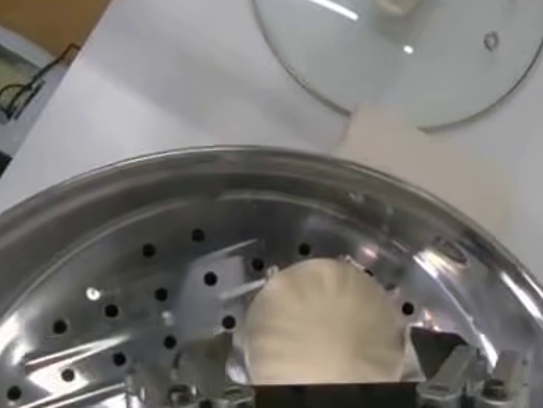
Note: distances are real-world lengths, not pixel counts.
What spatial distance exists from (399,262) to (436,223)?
29mm

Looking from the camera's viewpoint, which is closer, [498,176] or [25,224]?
[25,224]

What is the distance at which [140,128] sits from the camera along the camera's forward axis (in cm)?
40.6

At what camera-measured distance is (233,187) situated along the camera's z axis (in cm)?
25.4

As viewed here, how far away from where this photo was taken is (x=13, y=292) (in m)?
0.248

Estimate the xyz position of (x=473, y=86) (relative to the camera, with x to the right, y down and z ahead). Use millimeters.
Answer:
(180, -105, 426)

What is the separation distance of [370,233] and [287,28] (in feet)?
0.786

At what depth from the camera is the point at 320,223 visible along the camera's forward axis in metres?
0.258

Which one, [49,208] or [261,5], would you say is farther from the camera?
[261,5]

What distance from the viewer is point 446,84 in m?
0.425

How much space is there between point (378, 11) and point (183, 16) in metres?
0.169

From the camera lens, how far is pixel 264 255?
0.262 m

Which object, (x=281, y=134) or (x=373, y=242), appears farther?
(x=281, y=134)

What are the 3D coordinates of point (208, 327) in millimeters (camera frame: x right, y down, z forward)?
(-34, 67, 263)

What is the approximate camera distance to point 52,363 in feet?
0.838

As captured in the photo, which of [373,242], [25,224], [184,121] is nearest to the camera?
[25,224]

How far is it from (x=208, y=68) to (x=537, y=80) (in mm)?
300

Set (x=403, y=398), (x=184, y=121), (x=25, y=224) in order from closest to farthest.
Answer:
(x=403, y=398), (x=25, y=224), (x=184, y=121)

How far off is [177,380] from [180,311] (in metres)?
0.107

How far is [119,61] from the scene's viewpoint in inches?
16.30

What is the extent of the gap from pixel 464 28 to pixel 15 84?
2.968 feet

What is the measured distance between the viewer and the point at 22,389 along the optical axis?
0.777 feet

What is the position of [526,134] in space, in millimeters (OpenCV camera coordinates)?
(233, -63, 429)
